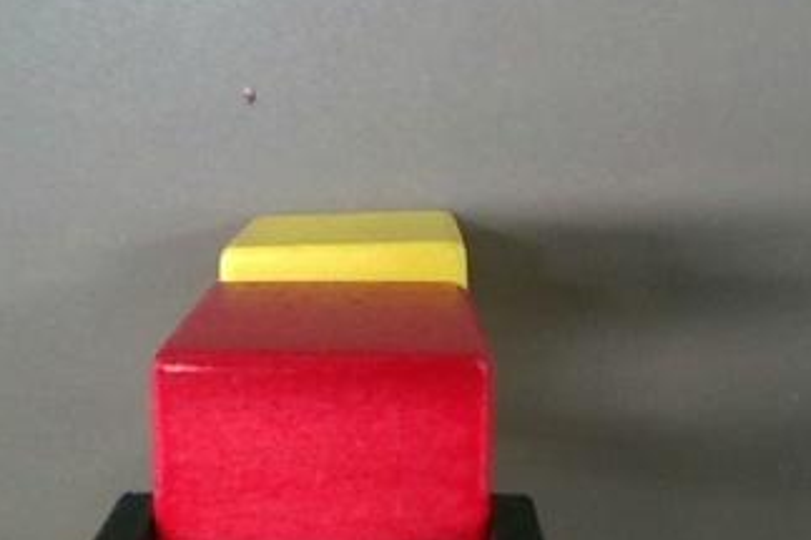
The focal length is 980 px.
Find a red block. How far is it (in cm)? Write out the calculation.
Pixel: (322, 408)
Edges: (154, 472), (488, 472)
Size in the image = 488 - 154 = 334 px
True size ≈ 4.7 cm
Distance = focal length · true size / size in the image = 980 · 4.7 / 334 = 13.8 cm
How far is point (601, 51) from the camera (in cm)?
22.6
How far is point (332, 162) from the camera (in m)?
0.229
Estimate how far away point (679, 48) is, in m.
0.225
